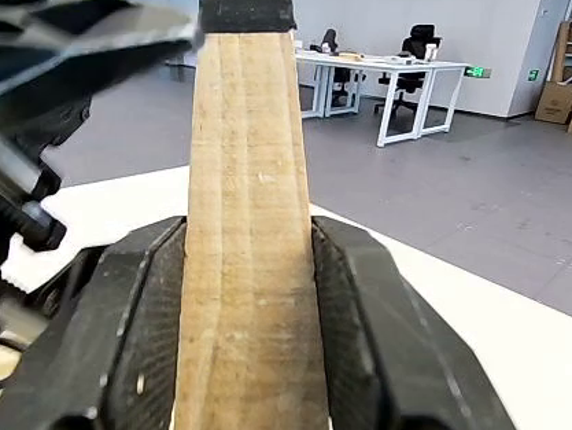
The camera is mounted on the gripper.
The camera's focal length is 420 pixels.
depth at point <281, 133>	11.3 cm
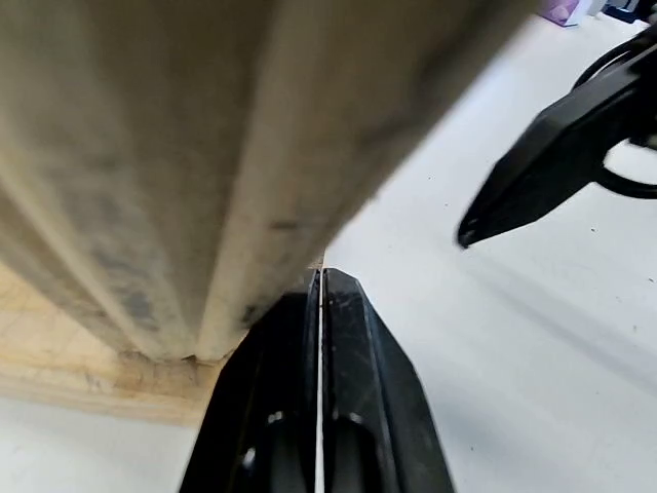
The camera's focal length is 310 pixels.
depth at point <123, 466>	10.2 cm
